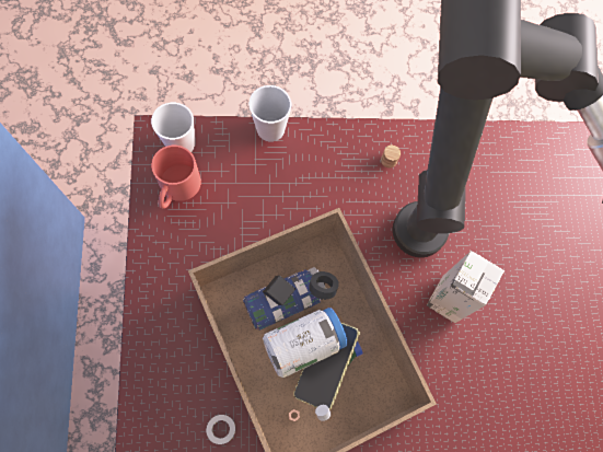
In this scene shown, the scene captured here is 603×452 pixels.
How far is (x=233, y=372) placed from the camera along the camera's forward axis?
110.0cm

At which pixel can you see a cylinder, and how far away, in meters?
(391,157), 1.323 meters

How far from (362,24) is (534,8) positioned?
676 millimetres

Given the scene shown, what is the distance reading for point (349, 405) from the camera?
3.947 feet

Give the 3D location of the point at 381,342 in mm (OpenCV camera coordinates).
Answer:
(158, 231, 1242)

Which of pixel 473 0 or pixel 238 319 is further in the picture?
pixel 238 319

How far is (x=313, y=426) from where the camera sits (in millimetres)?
1189

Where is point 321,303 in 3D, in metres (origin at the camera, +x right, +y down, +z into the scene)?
(0.040, 0.155, 1.261)

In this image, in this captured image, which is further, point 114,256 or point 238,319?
point 114,256

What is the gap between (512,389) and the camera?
122.6 cm

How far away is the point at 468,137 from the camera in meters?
0.824

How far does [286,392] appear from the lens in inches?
47.50

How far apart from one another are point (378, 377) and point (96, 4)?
1.710 metres

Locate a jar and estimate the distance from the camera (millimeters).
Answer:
(275,312), 1188 millimeters

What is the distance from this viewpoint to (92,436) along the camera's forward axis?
1841 mm

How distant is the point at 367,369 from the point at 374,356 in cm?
3.0

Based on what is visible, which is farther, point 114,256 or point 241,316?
point 114,256

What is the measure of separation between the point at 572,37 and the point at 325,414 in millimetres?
726

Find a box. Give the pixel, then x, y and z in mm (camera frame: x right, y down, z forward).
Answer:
(465, 287), at (286, 107, 1081)

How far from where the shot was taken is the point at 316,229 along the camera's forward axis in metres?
1.246
